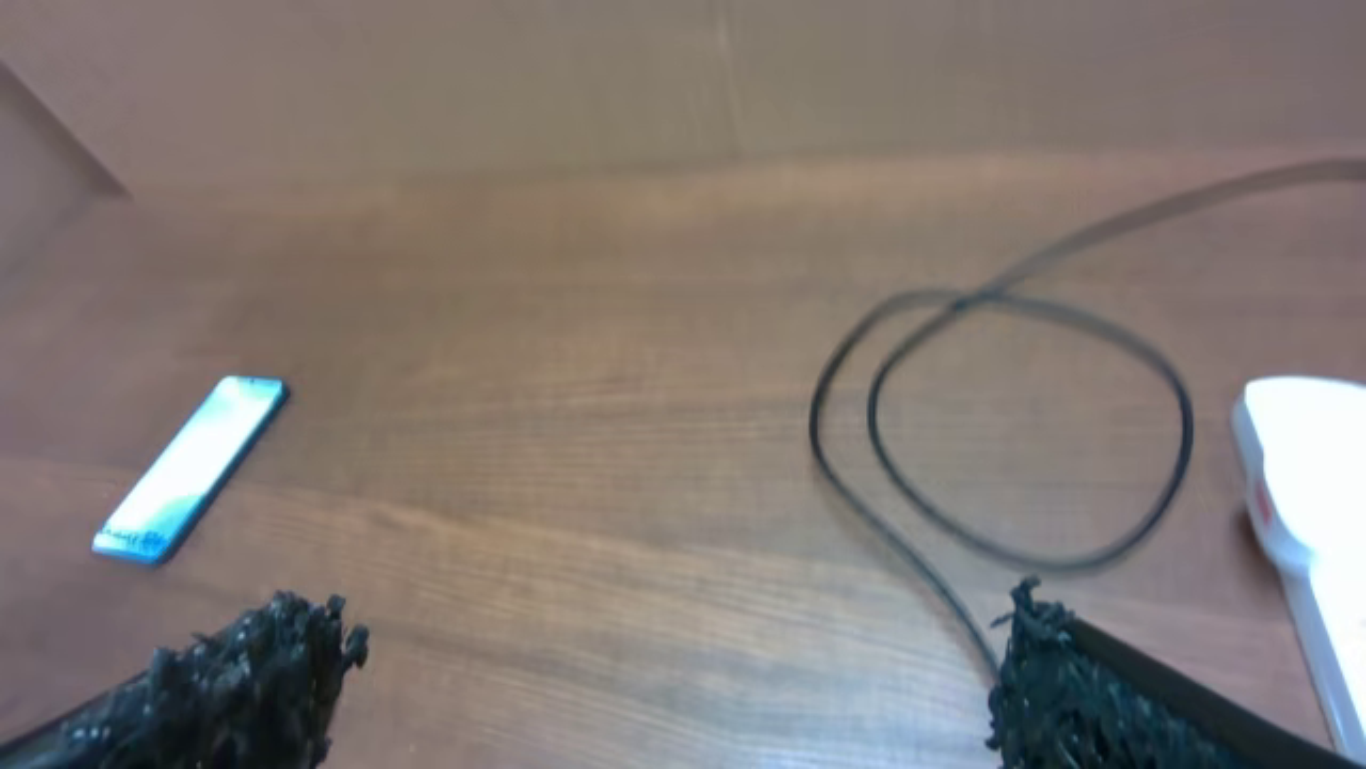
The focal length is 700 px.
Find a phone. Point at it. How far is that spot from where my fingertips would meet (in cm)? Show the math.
Where the fingertips would meet: at (675, 635), depth ≈ 9.5 cm
Phone: at (150, 524), depth ≈ 49.2 cm
Forward = object depth - fingertip depth = 49.2 - 9.5 = 39.7 cm
Right of the fingertips ≈ -37.8 cm
Down from the fingertips ≈ 6.8 cm
Distance = √(forward² + right² + down²) = √(39.7² + (-37.8)² + 6.8²) = 55.2 cm
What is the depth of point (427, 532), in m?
0.445
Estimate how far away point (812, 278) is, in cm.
51.1
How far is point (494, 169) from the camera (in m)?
0.710
